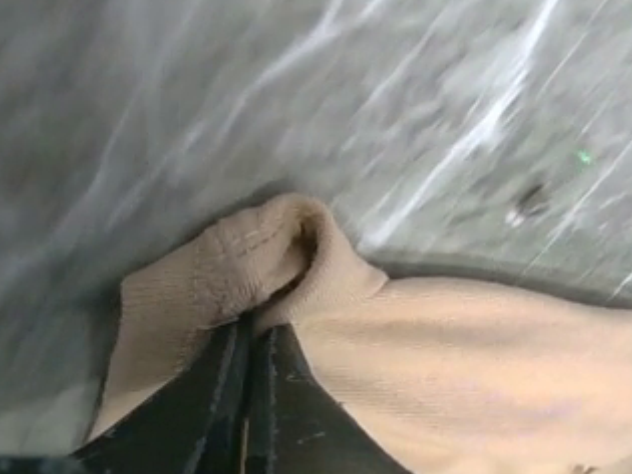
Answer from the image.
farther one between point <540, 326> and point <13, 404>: Point <540, 326>
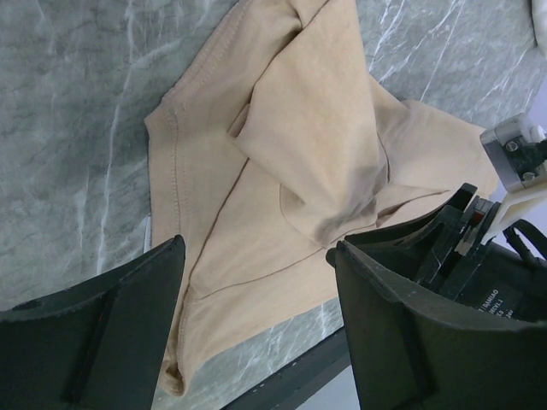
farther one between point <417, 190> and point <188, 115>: Point <417, 190>
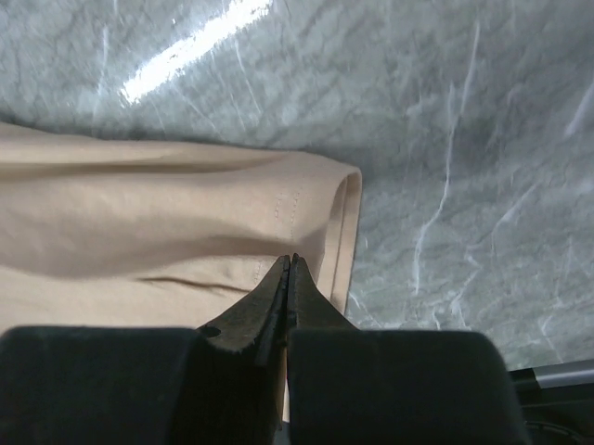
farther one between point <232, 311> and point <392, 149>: Point <392, 149>
